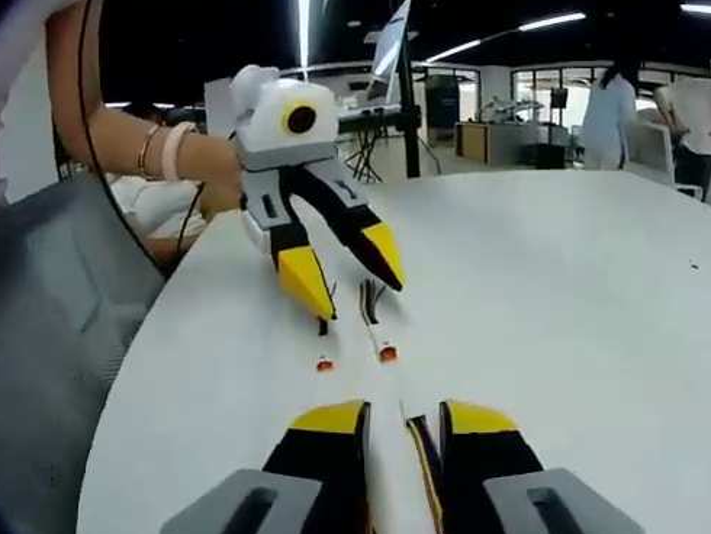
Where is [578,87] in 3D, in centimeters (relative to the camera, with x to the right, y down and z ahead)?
(368.5, -314.7, 353.1)

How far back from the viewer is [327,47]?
4.250m

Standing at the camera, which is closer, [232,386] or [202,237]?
[232,386]

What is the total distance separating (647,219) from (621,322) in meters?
0.353

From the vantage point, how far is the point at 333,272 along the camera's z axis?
0.290m

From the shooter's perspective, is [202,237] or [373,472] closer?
[373,472]

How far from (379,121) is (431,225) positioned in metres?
0.299

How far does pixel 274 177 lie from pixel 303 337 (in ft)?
0.399

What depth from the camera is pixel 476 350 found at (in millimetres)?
176

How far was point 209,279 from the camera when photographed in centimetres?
30.8

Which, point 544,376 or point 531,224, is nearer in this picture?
point 544,376

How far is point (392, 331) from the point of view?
0.205 metres

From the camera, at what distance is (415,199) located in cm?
47.9

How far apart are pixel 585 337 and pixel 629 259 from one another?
6.83 inches

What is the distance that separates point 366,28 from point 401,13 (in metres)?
4.448

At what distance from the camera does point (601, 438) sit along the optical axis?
0.319 ft

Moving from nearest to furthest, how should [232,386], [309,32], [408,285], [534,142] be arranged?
[232,386]
[408,285]
[309,32]
[534,142]

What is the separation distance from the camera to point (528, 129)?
3836 mm

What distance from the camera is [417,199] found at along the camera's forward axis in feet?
1.569

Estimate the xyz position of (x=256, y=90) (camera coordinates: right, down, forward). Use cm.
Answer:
(-7.8, -12.9, 19.3)

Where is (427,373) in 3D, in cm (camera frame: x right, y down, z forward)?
(4.0, 6.2, 16.6)

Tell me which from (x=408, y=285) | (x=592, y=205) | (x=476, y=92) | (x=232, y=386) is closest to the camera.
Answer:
(x=232, y=386)

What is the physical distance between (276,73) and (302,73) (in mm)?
6063
